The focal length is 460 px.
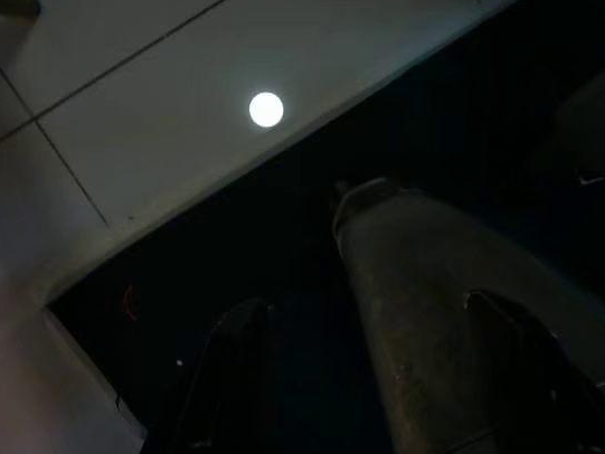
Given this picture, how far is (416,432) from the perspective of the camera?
10.3cm

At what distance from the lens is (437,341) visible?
0.389 feet

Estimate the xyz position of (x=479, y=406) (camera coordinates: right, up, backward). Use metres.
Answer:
(0.040, -0.041, -0.100)

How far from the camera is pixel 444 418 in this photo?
0.333ft

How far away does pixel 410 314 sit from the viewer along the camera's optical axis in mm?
131

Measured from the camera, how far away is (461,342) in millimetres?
114

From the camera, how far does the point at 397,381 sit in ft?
0.380

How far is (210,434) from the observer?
0.224 ft

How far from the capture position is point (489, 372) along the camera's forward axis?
3.70 inches

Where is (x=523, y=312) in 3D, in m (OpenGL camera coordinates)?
(0.045, -0.017, -0.090)

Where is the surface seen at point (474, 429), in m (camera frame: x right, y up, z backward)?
(0.038, -0.045, -0.097)

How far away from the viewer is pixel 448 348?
0.115 meters
